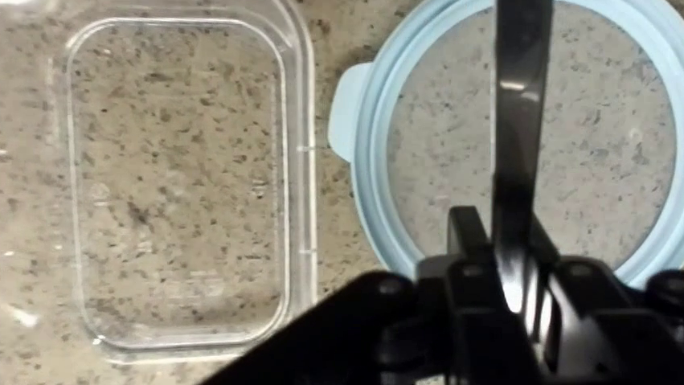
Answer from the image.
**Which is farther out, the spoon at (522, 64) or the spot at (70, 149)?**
spot at (70, 149)

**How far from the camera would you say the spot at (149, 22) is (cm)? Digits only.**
28.0

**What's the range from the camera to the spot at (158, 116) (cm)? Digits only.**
28.4

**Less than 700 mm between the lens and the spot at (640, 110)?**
Yes

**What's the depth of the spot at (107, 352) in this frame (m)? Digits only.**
0.294

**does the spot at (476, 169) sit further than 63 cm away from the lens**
No

